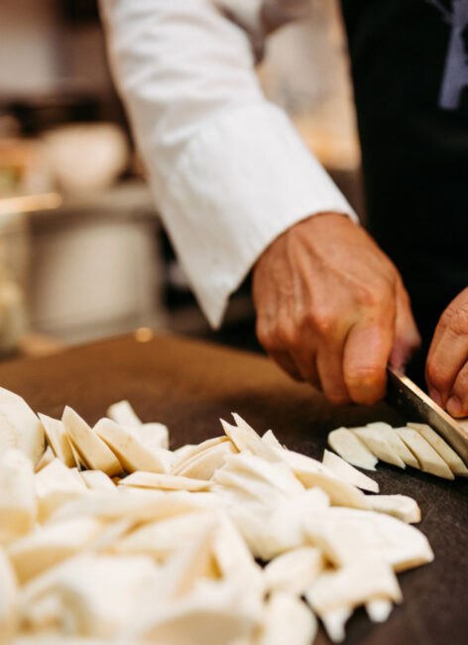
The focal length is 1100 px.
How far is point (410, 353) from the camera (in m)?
0.757
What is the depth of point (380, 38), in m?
0.828
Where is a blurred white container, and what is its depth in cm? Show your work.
Position in the image: (95, 266)
Endpoints: (63, 339), (131, 189)
Size in the image = √((131 − 63)² + (339 − 189)²) = 165 px
Actual size ≈ 26.8 cm
Depth = focal length × actual size / size in the image = 1100 × 26.8 / 165 = 178.7 cm
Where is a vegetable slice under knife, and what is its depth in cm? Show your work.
Position in the image: (425, 453)
Endpoints: (401, 428), (449, 478)
Size in the image = √((449 − 401)² + (478 − 428)²) = 69 px
Actual size ≈ 4.2 cm
Depth = focal length × actual size / size in the image = 1100 × 4.2 / 69 = 67.0 cm
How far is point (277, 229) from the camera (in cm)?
80.5
